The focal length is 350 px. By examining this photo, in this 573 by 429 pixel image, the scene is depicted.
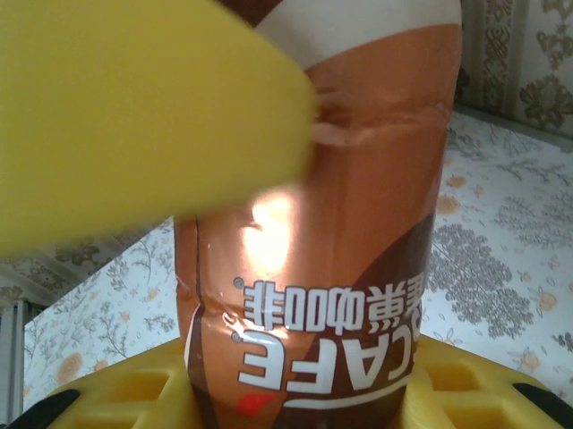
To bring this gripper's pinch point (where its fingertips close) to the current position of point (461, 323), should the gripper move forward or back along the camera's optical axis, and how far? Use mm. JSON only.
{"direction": "forward", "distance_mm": 226}

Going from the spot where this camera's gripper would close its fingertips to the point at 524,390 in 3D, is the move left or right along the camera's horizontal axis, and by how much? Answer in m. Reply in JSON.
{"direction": "right", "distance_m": 0.040}

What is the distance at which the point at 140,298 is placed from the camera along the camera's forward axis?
19.36 inches

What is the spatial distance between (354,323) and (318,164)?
24 millimetres

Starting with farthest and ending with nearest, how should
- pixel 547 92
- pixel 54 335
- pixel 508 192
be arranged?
pixel 54 335 → pixel 547 92 → pixel 508 192

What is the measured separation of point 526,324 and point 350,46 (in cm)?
34.1

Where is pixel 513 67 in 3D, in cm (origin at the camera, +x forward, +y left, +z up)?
(42.8, -27.8, 18.2)

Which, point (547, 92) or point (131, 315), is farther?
point (131, 315)

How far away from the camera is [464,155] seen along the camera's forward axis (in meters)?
0.44

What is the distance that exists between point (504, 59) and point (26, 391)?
2.461ft

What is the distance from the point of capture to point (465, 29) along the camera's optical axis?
44.9cm

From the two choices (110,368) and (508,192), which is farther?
(508,192)

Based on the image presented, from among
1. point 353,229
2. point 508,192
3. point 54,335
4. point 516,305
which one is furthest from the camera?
point 54,335

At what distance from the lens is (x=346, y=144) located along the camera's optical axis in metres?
0.05

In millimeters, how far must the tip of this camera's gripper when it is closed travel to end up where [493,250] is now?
330

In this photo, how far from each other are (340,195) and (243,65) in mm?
22

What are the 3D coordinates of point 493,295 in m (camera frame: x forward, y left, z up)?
(0.325, -0.192, -0.076)

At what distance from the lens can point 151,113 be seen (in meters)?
0.04

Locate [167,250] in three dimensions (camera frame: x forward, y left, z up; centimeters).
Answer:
(53.4, 18.5, -5.6)

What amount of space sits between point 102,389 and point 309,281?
0.04 meters

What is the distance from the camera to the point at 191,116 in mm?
36

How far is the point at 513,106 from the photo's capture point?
46.2 centimetres

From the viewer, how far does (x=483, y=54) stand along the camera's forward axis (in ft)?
1.48

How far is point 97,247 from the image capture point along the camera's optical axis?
0.61 m

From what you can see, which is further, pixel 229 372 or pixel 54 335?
pixel 54 335

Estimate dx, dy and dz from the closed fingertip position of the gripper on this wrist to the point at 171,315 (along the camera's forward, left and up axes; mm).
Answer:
(356, 153, -96)

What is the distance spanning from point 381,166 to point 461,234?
370 millimetres
